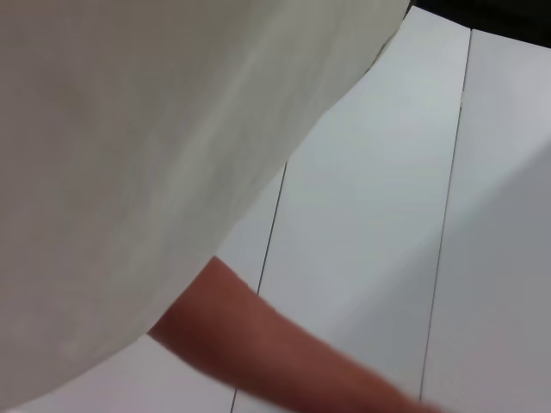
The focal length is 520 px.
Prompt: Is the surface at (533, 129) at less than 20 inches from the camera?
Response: no

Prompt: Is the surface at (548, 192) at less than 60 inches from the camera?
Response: yes

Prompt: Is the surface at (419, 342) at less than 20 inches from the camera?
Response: no

